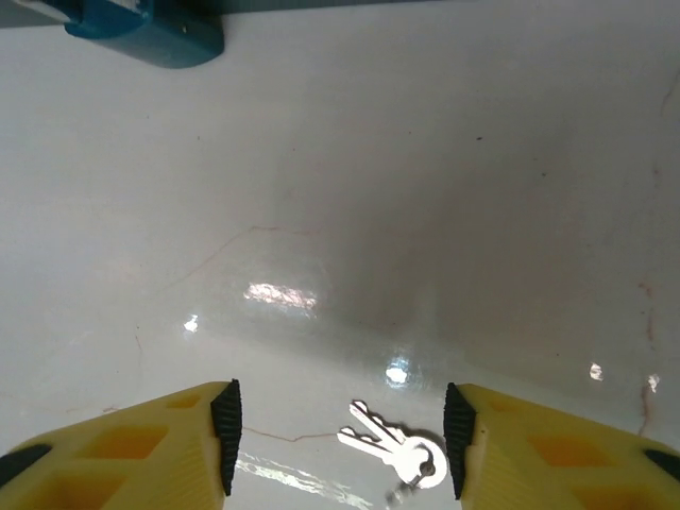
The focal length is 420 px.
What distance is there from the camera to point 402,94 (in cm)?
9.6

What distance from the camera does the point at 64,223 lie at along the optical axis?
5.57 inches

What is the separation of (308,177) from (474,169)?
0.041 meters

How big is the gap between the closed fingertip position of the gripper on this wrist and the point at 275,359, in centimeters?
3.7

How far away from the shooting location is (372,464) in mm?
123

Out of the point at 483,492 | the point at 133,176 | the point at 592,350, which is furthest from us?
the point at 133,176

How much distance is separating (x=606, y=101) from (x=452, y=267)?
0.046 meters

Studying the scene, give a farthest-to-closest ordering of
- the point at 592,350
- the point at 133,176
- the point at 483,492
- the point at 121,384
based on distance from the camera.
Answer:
1. the point at 121,384
2. the point at 133,176
3. the point at 592,350
4. the point at 483,492

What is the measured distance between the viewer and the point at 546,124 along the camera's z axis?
8.7cm

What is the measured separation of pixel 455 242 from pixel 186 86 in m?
0.083

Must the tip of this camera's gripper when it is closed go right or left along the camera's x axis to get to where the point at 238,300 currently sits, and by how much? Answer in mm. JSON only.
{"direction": "left", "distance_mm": 31}

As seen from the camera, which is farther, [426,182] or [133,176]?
[133,176]

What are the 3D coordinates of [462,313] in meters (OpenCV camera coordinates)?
(0.031, 0.015, 0.103)

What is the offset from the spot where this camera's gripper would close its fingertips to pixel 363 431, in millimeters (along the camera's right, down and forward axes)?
(6, 18, 27)

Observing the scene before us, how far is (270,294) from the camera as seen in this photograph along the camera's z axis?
120mm

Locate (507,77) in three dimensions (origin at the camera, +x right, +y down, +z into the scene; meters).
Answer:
(0.036, -0.038, 0.088)

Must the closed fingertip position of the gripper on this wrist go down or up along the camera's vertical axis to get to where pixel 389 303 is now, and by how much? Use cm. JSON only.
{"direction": "up", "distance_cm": 2.1}

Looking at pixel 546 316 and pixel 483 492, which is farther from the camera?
pixel 546 316

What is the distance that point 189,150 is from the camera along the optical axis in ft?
0.387

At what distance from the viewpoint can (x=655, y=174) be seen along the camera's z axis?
83mm

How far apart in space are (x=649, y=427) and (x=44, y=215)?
188mm

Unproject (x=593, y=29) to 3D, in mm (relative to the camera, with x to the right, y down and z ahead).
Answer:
(50, -44, 81)

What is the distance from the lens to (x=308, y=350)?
12.0cm

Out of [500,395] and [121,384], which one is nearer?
[500,395]

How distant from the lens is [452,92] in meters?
0.092

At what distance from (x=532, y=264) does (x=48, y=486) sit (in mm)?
97
